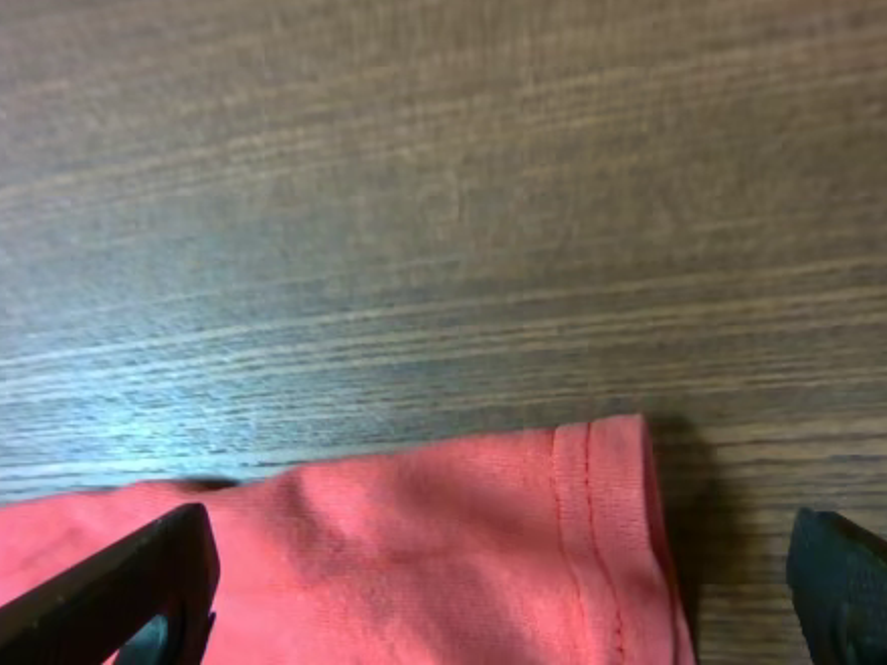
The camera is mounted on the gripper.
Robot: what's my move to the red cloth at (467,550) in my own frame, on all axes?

left by 0.9 centimetres, down by 1.9 centimetres, forward by 1.6 centimetres

